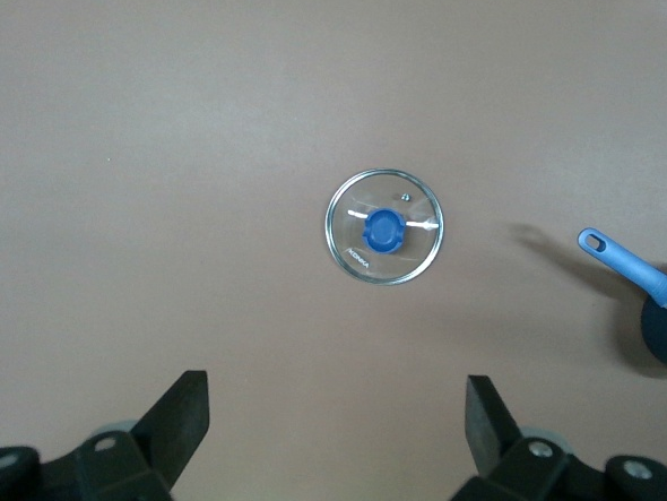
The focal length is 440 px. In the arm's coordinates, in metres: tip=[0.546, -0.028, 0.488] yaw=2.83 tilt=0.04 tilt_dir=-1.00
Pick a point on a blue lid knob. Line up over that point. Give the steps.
Blue lid knob: pixel (382, 235)
Going straight down, the gripper lands at: (369, 255)
Offset right in the image ≈ 0.021 m
Offset up in the image ≈ 0.033 m
Image right, in the arm's axes = (cos(yaw), sin(yaw)) = (cos(2.83), sin(2.83)) = (-0.952, 0.307)
Image up, in the arm's axes = (-sin(yaw), cos(yaw)) = (-0.307, -0.952)
Move = offset right × image right + offset up × image up = 0.021 × (-0.952, 0.307) + 0.033 × (-0.307, -0.952) = (-0.030, -0.025) m
Target = tip + move = (0.546, -0.028) + (-0.030, -0.025) = (0.516, -0.053) m
Length of the move = √((-0.030)² + (-0.025)²) = 0.039 m
Already lined up (within 0.02 m)? 0.039 ≥ 0.02, so no
